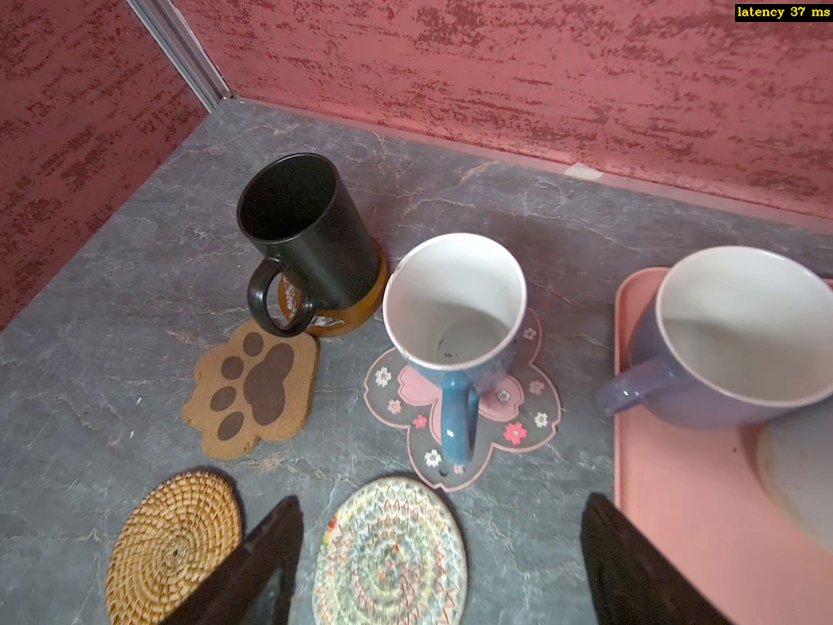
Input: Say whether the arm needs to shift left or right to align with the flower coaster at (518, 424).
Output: right
